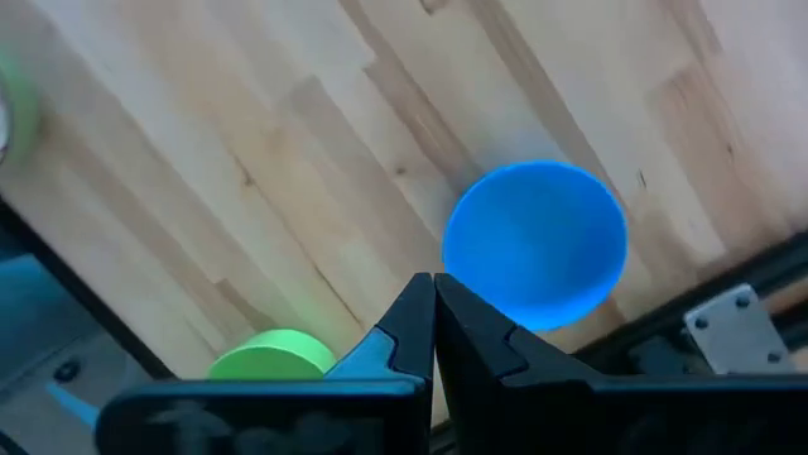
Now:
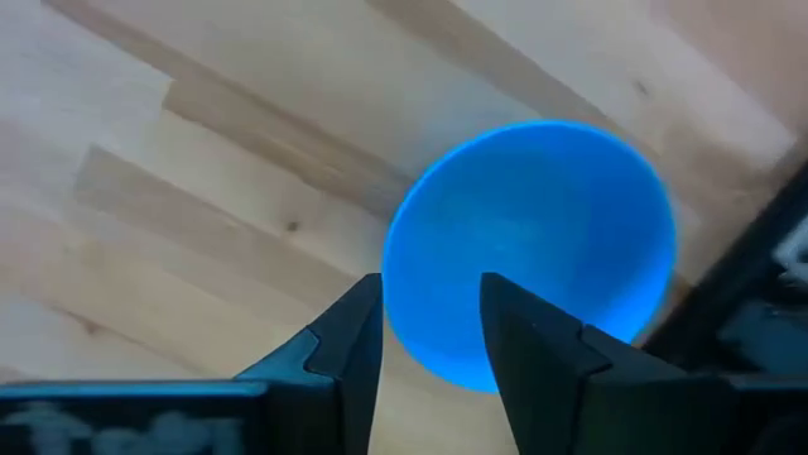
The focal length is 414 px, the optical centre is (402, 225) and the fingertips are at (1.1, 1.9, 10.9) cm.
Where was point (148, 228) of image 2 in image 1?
[317, 137]
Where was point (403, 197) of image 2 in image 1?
[471, 185]
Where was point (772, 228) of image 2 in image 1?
[691, 300]
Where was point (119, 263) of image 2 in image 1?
[288, 150]
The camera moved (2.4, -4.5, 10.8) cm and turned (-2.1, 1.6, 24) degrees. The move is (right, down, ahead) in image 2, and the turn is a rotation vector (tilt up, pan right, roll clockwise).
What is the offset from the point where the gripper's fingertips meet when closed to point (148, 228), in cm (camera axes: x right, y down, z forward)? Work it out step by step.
In image 1: (317, 137)
Lens distortion: small
With the camera's turn undone = (317, 137) rotated by (2.1, -1.6, -24) degrees = (272, 166)
Parallax in x = 272 - 148 = 124 px
Pixels from centre = 272 - 402 = -130 px
Depth = (focal length * move right - pixels from centre * move ahead) / parallax = (414 * 2.4 - (-130) * 10.8) / 124 = (993.6 - (-1404)) / 124 = 2397.6 / 124 = 19.3 cm
Right of the camera ~ -12.0 cm
Down from the camera ~ 0.1 cm
From the fingertips = (right, down, depth) - fingertips = (-12.0, 0.1, 19.3) - (1.1, 1.9, 10.9) = (-13.1, -1.8, 8.4) cm
Is that point where the fingertips would close? no
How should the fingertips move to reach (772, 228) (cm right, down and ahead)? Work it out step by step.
In image 1: (691, 300)
Lens distortion: small
With the camera's turn undone = (691, 300) rotated by (2.1, -1.6, -24) degrees = (676, 165)
Parallax in x = 676 - 772 = -96 px
Pixels from centre = 676 - 402 = 274 px
Depth = (focal length * move right - pixels from centre * move ahead) / parallax = (414 * 2.4 - 274 * 10.8) / (-96) = (993.6 - 2959.2) / (-96) = -1965.6 / (-96) = 20.5 cm
Right of the camera ~ 18.6 cm
Down from the camera ~ 0.1 cm
From the fingertips = (right, down, depth) - fingertips = (18.6, 0.1, 20.5) - (1.1, 1.9, 10.9) = (17.5, -1.8, 9.6) cm
Is that point where the fingertips would close? no
